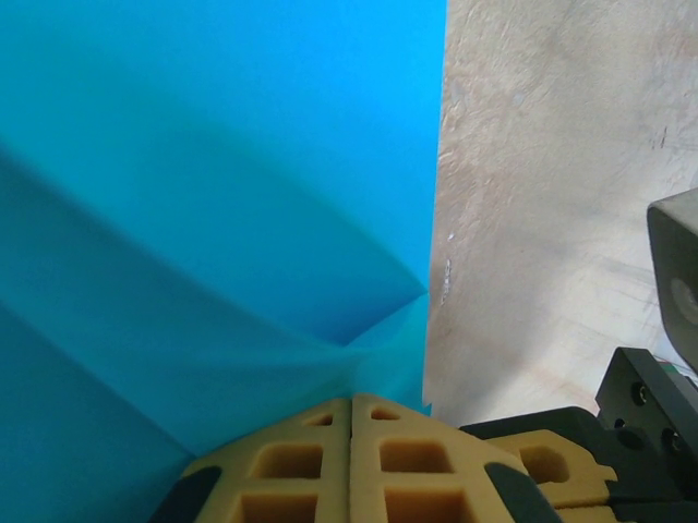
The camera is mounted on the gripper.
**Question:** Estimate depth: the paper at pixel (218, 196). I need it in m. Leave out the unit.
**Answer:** 0.054

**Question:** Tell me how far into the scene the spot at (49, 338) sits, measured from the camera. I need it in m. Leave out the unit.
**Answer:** 0.045

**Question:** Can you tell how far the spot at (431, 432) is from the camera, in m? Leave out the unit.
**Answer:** 0.073

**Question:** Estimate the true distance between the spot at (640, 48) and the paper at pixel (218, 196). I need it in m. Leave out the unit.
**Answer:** 0.165

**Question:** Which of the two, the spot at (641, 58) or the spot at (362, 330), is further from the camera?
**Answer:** spot at (641, 58)

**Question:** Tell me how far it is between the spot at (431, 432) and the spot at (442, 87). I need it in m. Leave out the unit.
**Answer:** 0.062

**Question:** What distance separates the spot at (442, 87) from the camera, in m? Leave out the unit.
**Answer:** 0.079

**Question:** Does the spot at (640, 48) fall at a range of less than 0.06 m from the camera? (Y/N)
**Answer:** N

